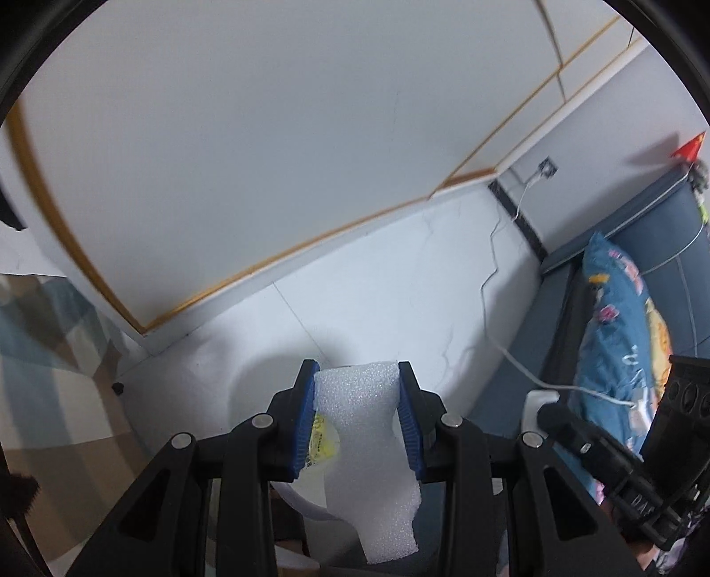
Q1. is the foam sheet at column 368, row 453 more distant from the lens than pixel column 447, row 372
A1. nope

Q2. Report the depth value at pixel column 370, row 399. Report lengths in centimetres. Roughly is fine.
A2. 11 centimetres

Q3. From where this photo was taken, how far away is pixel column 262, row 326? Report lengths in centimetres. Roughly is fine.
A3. 52 centimetres

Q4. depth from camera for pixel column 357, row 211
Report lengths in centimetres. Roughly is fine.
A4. 50 centimetres

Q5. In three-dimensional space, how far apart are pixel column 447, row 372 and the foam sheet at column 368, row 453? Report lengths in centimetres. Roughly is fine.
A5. 64 centimetres

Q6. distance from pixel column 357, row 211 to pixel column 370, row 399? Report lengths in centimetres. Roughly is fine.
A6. 45 centimetres

